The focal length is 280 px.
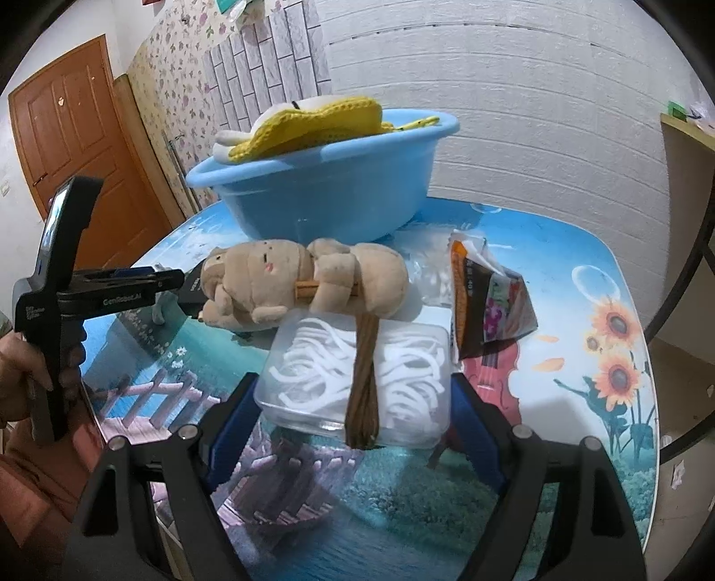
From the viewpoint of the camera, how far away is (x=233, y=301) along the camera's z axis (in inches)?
5.15

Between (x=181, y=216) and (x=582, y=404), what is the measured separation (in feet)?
7.519

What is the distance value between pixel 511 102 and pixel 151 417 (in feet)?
2.543

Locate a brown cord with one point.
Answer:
(364, 393)

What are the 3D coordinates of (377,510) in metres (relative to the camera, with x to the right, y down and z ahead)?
(0.009, 0.086, 0.088)

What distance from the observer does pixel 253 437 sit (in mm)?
119

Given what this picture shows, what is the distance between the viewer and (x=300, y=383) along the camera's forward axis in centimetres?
10.1

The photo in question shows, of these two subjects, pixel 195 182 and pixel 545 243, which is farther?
pixel 545 243

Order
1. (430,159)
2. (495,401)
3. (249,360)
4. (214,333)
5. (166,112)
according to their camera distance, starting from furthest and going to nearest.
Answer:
(166,112), (430,159), (214,333), (249,360), (495,401)

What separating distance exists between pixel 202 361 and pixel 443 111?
0.707 meters

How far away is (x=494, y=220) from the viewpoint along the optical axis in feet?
0.767

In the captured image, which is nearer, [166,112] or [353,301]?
[353,301]

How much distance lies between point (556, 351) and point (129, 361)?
310mm

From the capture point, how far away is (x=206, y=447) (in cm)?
6.2

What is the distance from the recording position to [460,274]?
0.128 meters

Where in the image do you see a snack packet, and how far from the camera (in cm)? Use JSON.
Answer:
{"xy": [487, 304], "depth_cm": 11.7}

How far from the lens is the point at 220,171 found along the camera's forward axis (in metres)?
0.142

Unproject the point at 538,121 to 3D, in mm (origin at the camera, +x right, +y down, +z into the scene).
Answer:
(415, -407, 419)

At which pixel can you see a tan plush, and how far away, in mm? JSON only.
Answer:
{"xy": [303, 282], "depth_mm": 129}

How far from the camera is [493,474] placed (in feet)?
0.197
